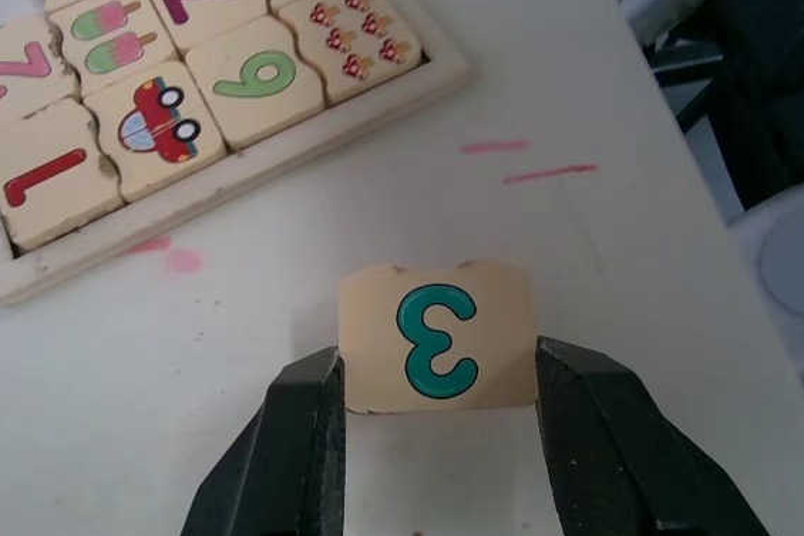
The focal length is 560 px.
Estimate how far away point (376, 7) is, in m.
0.15
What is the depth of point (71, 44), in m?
0.15
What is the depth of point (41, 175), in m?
0.13
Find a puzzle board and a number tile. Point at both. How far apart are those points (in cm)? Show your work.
Puzzle board: pixel (13, 273), depth: about 12.7 cm
Number tile: pixel (258, 86), depth: about 14.2 cm
Gap in the image plane: about 7.2 cm
Depth gap = 14.2 - 12.7 = 1.5 cm
Straight-line distance = sqrt(gap in the image plane^2 + depth gap^2) = sqrt(7.2^2 + 1.5^2) = 7.4 cm
